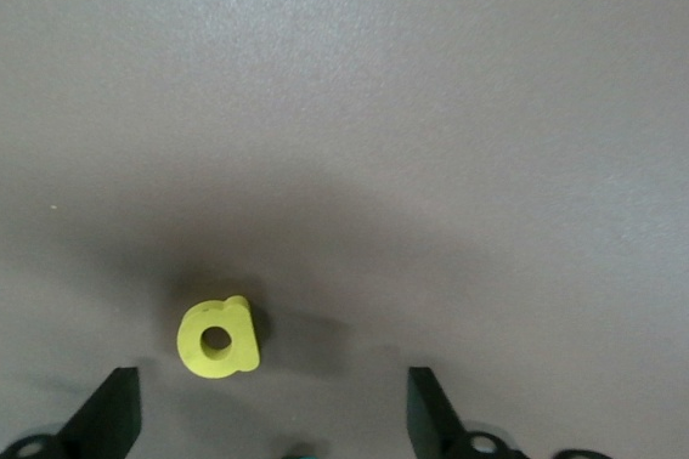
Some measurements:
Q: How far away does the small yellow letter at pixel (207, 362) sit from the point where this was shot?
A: about 0.150 m
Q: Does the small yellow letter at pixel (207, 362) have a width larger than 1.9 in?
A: nope
